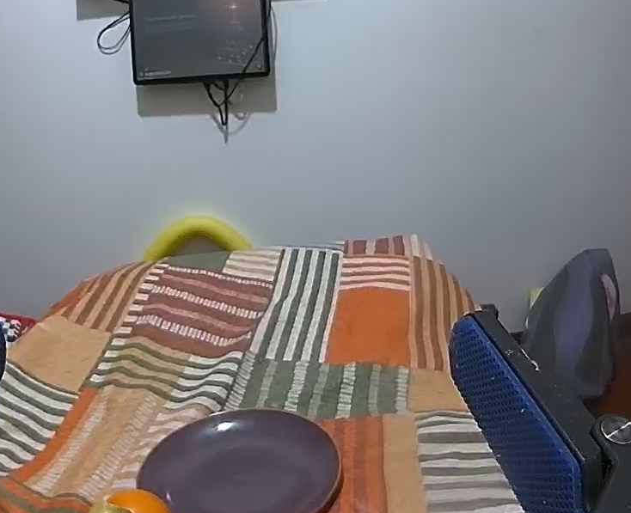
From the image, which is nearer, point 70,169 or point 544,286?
point 70,169

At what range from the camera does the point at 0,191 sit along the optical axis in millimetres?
1532

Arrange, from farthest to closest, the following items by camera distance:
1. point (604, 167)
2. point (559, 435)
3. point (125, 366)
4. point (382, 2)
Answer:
point (604, 167) > point (382, 2) > point (125, 366) > point (559, 435)

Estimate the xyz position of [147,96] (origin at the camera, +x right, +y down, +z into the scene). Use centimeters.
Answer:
(-49.7, -47.2, 147.3)

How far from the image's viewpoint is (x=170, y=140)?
4.985 feet

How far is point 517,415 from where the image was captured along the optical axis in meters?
0.10

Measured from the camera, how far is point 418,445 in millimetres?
521

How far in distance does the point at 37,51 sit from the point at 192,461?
56.39 inches

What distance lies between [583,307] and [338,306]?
1.02 meters

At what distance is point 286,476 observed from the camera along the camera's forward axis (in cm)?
49.2

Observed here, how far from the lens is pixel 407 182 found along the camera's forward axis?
1599mm

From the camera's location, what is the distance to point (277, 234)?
1.63 meters

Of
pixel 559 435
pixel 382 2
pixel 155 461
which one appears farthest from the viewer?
pixel 382 2

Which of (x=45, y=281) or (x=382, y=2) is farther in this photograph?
(x=45, y=281)

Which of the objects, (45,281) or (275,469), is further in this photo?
(45,281)

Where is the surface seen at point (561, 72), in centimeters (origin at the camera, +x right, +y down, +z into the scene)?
(82.1, -55.0, 151.9)

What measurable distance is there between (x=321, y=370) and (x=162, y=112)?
1.09 m

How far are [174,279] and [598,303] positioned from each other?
1.27m

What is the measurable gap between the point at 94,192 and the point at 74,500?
129.6 cm

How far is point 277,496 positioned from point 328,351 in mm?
281

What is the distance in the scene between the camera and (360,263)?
3.019 feet

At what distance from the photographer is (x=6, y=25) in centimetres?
136.3

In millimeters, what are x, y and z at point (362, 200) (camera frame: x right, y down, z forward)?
(143, -167, 1609)
